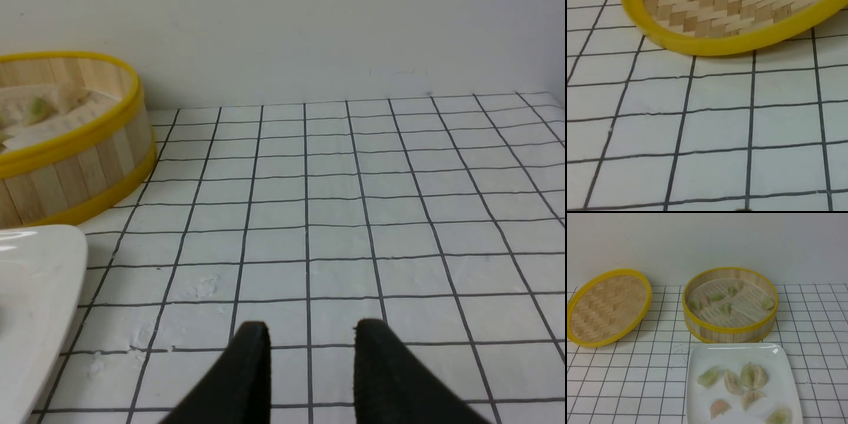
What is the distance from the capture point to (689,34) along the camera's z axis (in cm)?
42.7

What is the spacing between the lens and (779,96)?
365 mm

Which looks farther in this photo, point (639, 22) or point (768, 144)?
point (639, 22)

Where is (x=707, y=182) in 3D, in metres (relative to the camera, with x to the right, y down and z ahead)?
(0.000, 0.047, 0.318)

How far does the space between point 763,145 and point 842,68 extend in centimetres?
9.5

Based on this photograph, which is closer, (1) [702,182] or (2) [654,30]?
(1) [702,182]

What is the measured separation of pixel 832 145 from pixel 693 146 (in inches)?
3.60

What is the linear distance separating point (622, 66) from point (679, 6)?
81mm

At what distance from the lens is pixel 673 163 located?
337mm

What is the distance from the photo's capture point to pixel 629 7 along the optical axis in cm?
46.4

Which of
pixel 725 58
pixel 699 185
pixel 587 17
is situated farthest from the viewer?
pixel 587 17

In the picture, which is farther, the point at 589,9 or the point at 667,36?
the point at 589,9

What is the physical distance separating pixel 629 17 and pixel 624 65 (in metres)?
0.047

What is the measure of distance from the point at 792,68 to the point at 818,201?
0.126m

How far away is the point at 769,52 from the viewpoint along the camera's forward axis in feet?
1.334

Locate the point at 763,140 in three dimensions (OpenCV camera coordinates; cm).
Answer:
(3.6, 2.3, 33.5)

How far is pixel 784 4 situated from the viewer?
16.20 inches

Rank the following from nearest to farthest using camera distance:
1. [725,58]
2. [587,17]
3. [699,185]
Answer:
[699,185]
[725,58]
[587,17]

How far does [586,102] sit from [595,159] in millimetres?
61

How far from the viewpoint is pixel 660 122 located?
0.368 m

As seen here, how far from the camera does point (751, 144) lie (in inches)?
13.23

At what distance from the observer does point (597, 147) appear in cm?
36.1

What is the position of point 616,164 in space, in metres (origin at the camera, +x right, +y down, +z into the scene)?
(-0.057, 0.038, 0.345)
